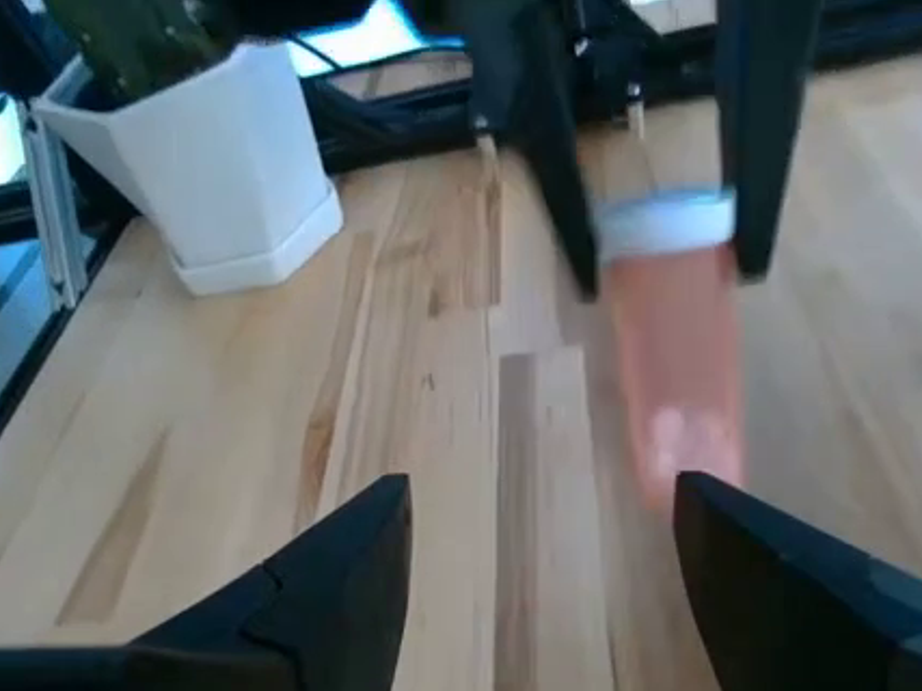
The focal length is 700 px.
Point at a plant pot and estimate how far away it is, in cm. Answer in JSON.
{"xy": [206, 152], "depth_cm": 39.0}
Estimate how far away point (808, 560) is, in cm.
7.3
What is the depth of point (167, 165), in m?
0.389
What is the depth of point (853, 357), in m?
0.320
